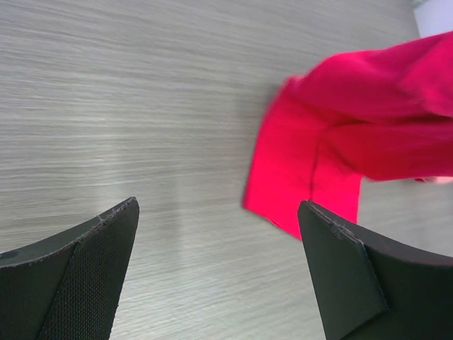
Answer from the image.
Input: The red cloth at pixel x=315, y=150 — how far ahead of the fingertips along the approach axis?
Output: ~20.8 centimeters
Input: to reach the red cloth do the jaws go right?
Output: yes
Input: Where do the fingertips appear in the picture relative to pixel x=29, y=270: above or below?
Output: above
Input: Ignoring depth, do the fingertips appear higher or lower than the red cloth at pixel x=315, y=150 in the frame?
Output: lower
